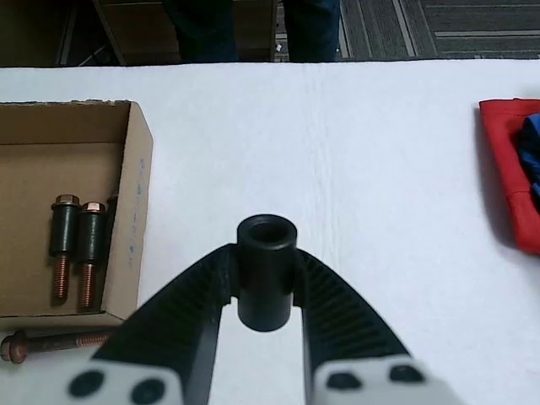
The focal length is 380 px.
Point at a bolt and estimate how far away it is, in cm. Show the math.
Position in the image: (66, 207)
Endpoints: (61, 301), (66, 195)
Size in pixels = √((66 − 61)² + (301 − 195)²) = 106 px
Real size ≈ 7.7 cm
Depth = focal length × real size ÷ size in pixels = 380 × 7.7 ÷ 106 = 27.6 cm
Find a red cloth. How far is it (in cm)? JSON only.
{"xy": [503, 116], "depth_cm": 34.1}
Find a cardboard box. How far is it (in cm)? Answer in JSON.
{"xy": [85, 149], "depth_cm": 32.7}
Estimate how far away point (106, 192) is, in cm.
31.2
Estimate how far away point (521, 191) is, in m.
0.30
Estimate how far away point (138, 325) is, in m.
0.10
